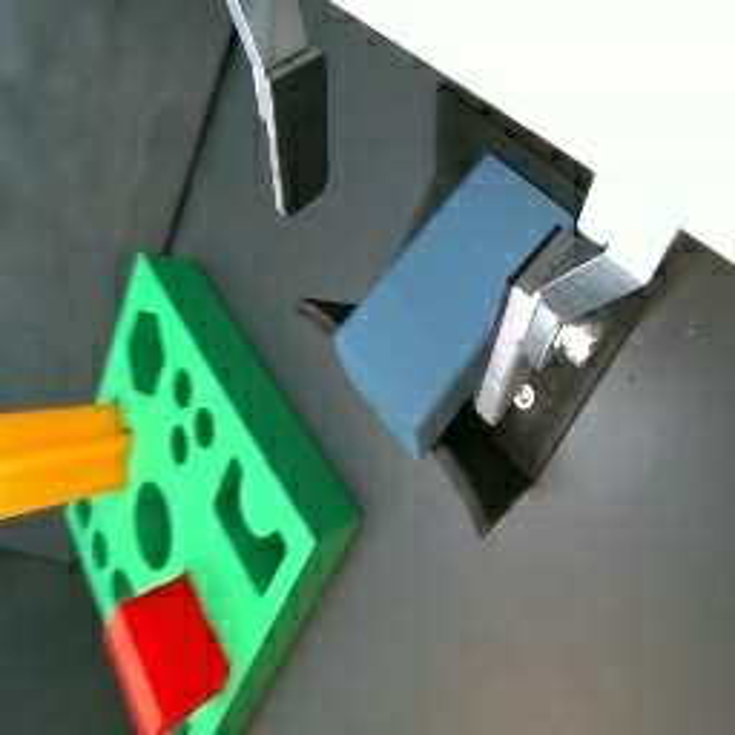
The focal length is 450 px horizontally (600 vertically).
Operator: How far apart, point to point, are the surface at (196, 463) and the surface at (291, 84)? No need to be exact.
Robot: 23 centimetres.
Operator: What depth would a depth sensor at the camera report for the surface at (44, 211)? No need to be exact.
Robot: 38 centimetres.
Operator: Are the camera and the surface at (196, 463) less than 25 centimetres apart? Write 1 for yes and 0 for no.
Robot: 0
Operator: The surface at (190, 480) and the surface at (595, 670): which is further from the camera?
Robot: The surface at (190, 480).
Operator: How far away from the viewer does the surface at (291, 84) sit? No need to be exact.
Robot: 14 centimetres.
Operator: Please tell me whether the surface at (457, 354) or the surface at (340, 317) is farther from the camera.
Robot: The surface at (340, 317).
